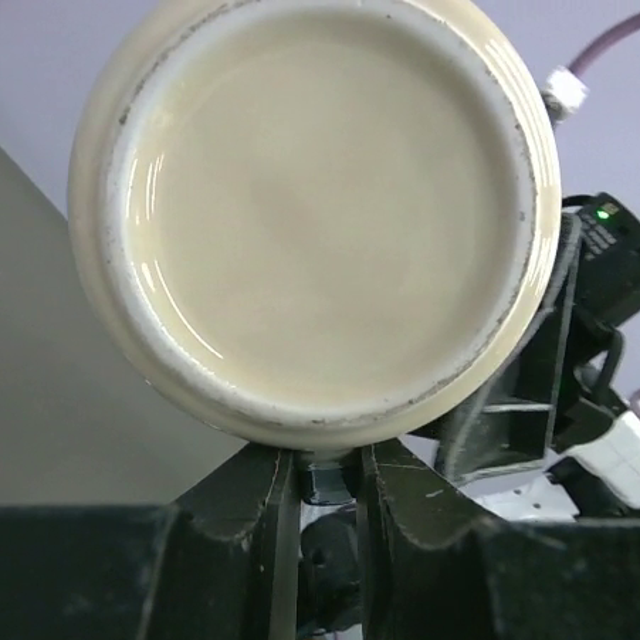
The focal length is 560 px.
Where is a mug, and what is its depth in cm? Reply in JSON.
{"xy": [315, 183], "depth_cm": 9.3}
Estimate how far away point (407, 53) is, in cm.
8.7
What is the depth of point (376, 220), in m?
0.094
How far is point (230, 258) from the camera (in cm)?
9.4
